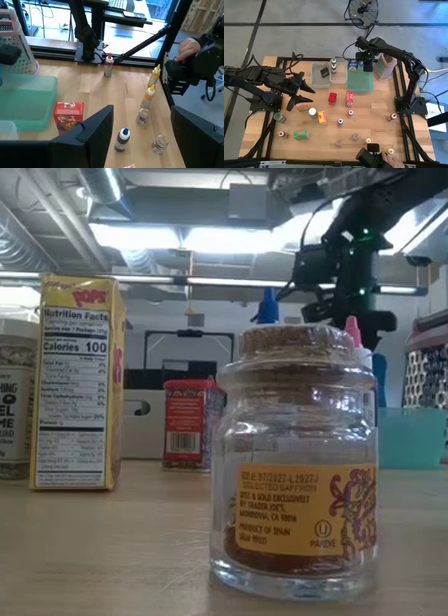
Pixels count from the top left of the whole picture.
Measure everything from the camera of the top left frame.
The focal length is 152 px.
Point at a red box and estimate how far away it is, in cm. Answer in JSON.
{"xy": [69, 117], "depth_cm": 40.0}
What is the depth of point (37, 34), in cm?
223.5
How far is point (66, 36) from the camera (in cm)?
234.6
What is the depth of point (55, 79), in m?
0.540
